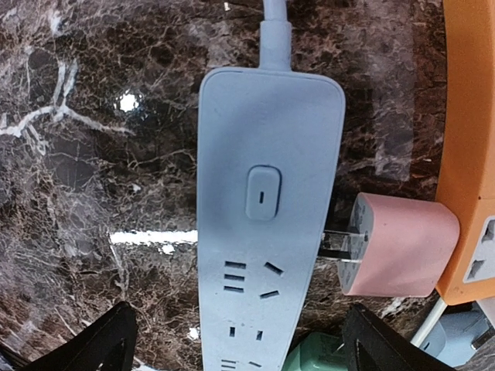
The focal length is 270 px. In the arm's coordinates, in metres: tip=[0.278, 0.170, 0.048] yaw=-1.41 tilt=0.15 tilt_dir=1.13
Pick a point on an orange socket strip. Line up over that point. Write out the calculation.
Orange socket strip: pixel (466, 182)
Going straight down, the gripper lands at: (243, 304)
Gap right in the image ≈ 0.087 m
Gap up in the image ≈ 0.055 m
Image right, in the arm's axes = (cos(yaw), sin(yaw)) = (cos(-1.41), sin(-1.41)) = (0.160, -0.987)
Image up, in the arm's axes = (-sin(yaw), cos(yaw)) = (0.987, 0.160)
Move = gap right * image right + gap up * image up = 0.087 * (0.160, -0.987) + 0.055 * (0.987, 0.160) = (0.068, -0.077) m
New position = tip + move = (0.278, 0.170) + (0.068, -0.077) = (0.346, 0.093) m
Length of the move = sqrt(0.068^2 + (-0.077)^2) = 0.103 m
Lined up before moving (within 0.02 m)? 0.103 >= 0.02, so no
